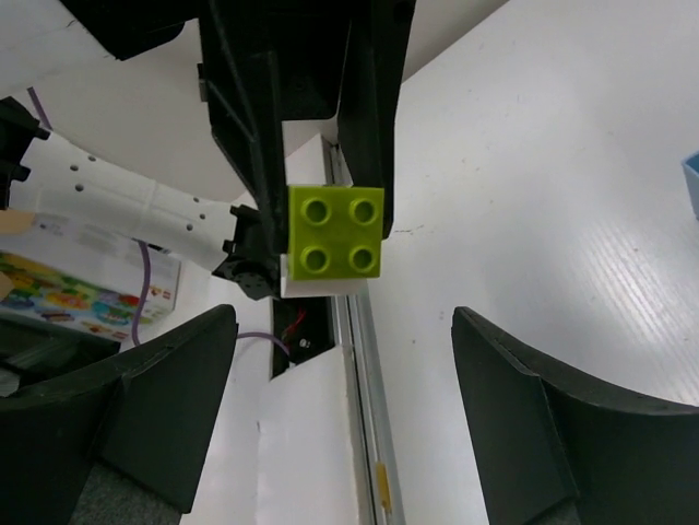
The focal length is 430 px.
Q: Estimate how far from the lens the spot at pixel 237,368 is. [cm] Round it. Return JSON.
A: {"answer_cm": 62}
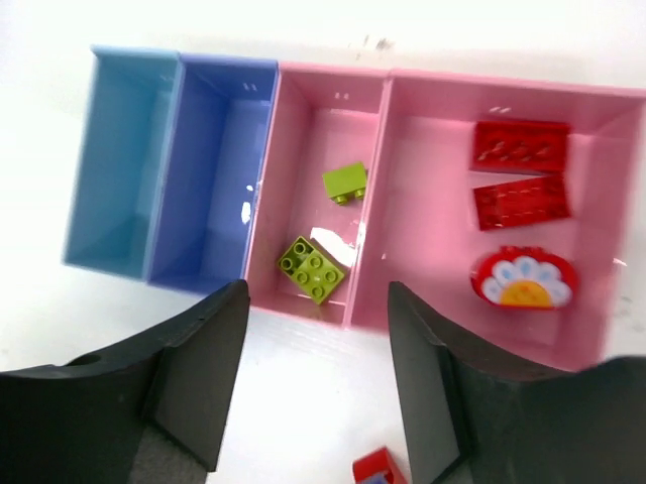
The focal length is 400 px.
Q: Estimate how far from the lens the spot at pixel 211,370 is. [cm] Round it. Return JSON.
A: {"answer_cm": 10}
